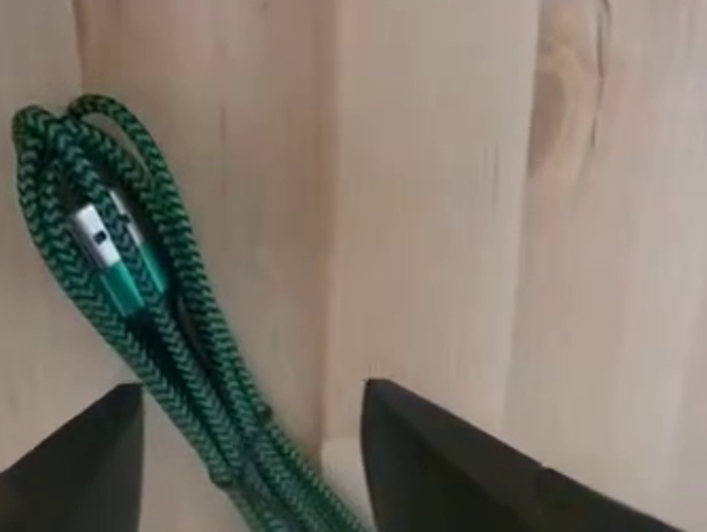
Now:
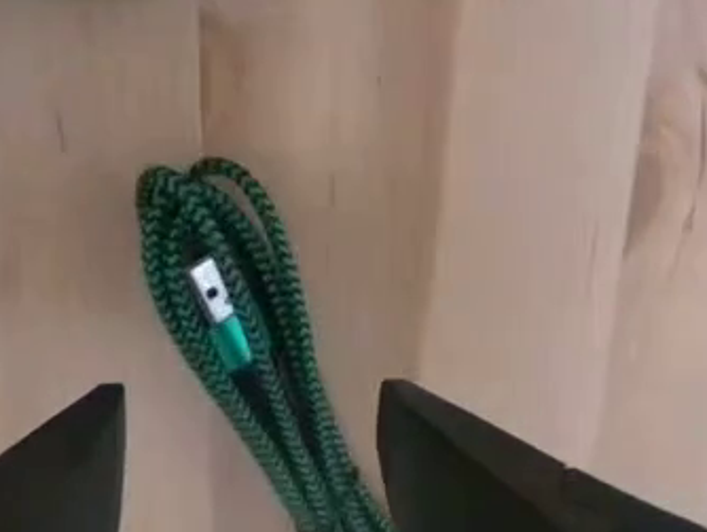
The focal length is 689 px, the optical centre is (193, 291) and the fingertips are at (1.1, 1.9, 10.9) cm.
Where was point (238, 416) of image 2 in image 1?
[135, 361]
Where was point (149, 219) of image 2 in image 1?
[23, 162]
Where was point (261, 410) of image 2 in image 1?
[158, 354]
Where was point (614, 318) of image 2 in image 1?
[520, 246]
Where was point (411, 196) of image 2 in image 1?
[305, 128]
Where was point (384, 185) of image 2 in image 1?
[276, 118]
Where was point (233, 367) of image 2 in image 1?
[128, 312]
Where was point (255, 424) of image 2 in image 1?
[153, 369]
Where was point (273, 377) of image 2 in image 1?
[165, 319]
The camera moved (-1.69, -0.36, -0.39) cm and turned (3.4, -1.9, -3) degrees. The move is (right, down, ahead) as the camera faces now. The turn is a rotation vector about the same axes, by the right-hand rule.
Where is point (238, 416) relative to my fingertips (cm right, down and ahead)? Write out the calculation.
Same point in image 1: (135, 361)
Lens distortion: small
Corrected for the turn = (135, 361) rotated by (-3.4, 1.9, 3) degrees = (153, 400)
Disparity in x = 153 - 238 = -85 px
Pixels from centre = 153 - 193 = -40 px
Depth = (focal length × move right - pixels from centre × move ahead) / disparity = (689 × (-1.69) - (-40) × (-0.39)) / (-85) = (-1164.41 - 15.6) / (-85) = -1180.01 / (-85) = 13.9 cm
Right of the camera = (x - centre x) × depth / focal length = (238 - 193) × 13.9 / 689 = 0.9 cm
Down from the camera = (y - centre y) × depth / focal length = (416 - 291) × 13.9 / 689 = 2.5 cm
Offset = (right, down, depth) - fingertips = (0.9, 2.5, 13.9) - (1.1, 1.9, 10.9) = (-0.2, 0.6, 3.0) cm
Between the fingers? no
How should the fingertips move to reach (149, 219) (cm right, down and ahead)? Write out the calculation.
Same point in image 1: (23, 162)
Lens distortion: small
Corrected for the turn = (23, 162) rotated by (-3.4, 1.9, 3) degrees = (54, 197)
Disparity in x = 54 - 149 = -95 px
Pixels from centre = 54 - 193 = -139 px
Depth = (focal length × move right - pixels from centre × move ahead) / disparity = (689 × (-1.69) - (-139) × (-0.39)) / (-95) = (-1164.41 - 54.21) / (-95) = -1218.62 / (-95) = 12.8 cm
Right of the camera = (x - centre x) × depth / focal length = (149 - 193) × 12.8 / 689 = -0.8 cm
Down from the camera = (y - centre y) × depth / focal length = (219 - 291) × 12.8 / 689 = -1.3 cm
Offset = (right, down, depth) - fingertips = (-0.8, -1.3, 12.8) - (1.1, 1.9, 10.9) = (-1.9, -3.2, 1.9) cm
Between the fingers? no
